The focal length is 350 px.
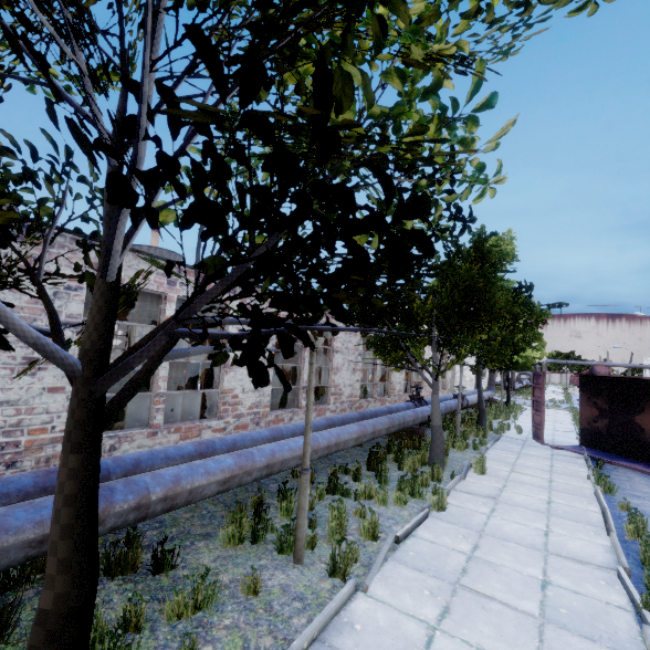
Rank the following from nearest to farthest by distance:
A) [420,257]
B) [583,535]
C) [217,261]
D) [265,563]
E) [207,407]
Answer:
[217,261]
[420,257]
[265,563]
[583,535]
[207,407]

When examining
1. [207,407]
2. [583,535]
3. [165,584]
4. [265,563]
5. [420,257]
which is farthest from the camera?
[207,407]

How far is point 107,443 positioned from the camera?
23.5 ft

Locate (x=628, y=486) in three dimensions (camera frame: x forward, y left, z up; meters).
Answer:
(10.21, -8.59, -4.59)

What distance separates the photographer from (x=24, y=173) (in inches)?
135

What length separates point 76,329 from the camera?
669cm

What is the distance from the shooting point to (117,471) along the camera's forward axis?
16.8 feet

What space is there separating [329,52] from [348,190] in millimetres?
911

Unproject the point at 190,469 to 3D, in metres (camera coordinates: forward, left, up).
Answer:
(5.13, 1.97, -2.12)

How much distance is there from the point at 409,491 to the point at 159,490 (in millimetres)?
5627

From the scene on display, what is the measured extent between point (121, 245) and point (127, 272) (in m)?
5.67

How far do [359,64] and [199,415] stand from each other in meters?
15.5

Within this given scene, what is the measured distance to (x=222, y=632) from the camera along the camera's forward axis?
12.4 ft

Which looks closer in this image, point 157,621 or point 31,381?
point 157,621

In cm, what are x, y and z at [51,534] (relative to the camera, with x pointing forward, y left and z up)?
(230, 182, -139)

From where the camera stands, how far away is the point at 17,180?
3346 mm

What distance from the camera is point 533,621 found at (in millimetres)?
4367

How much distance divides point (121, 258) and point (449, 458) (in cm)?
1188

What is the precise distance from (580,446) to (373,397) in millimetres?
8889

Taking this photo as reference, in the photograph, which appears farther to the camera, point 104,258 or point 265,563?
point 265,563

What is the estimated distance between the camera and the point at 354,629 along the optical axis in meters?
3.99

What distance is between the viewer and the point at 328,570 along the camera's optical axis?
505cm

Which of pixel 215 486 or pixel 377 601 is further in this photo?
pixel 215 486
